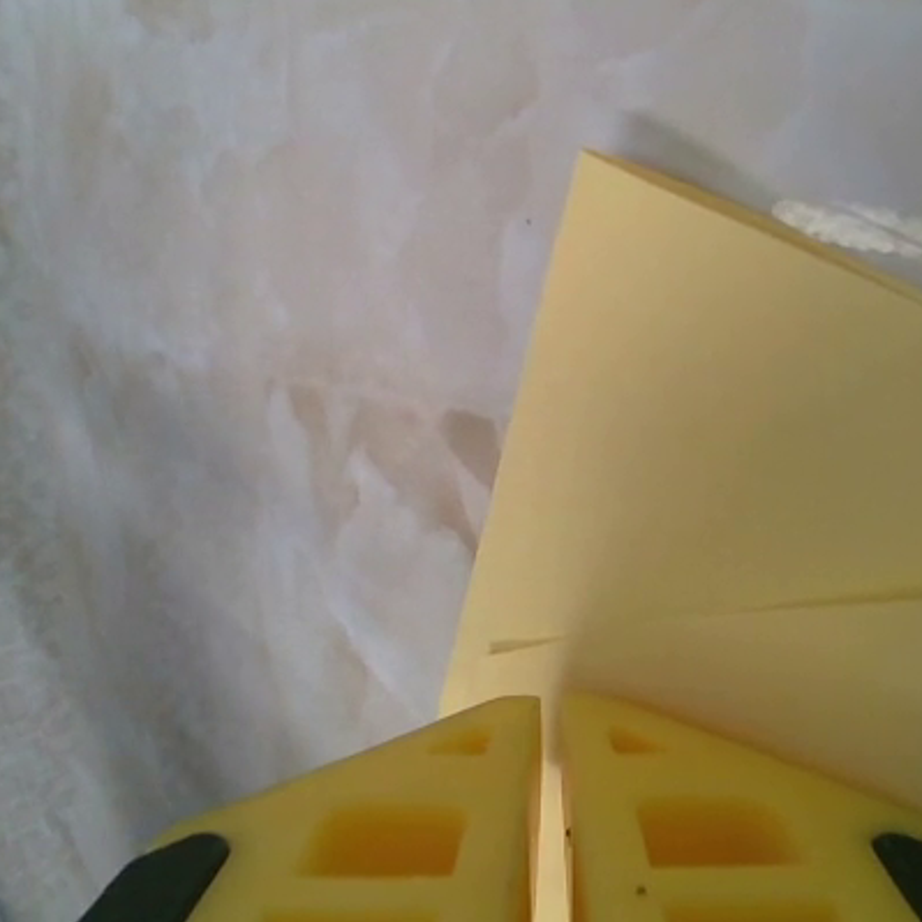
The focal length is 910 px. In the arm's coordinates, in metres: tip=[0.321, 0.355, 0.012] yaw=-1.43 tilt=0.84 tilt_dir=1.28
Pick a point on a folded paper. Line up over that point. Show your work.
Folded paper: pixel (851, 479)
Going straight down, the gripper lands at: (584, 724)
Error right in the image ≈ 0.031 m
Error up in the image ≈ 0.032 m
Image right, in the arm's axes = (cos(yaw), sin(yaw)) = (cos(-1.43), sin(-1.43)) = (0.140, -0.990)
Image up, in the arm's axes = (-sin(yaw), cos(yaw)) = (0.990, 0.140)
Move = error right × image right + error up × image up = 0.031 × (0.140, -0.990) + 0.032 × (0.990, 0.140) = (0.036, -0.026) m
Target = tip + move = (0.321, 0.355) + (0.036, -0.026) = (0.357, 0.329) m
Length of the move = √(0.036² + (-0.026)²) = 0.044 m
Lined up already (within 0.02 m)? 0.044 ≥ 0.02, so no
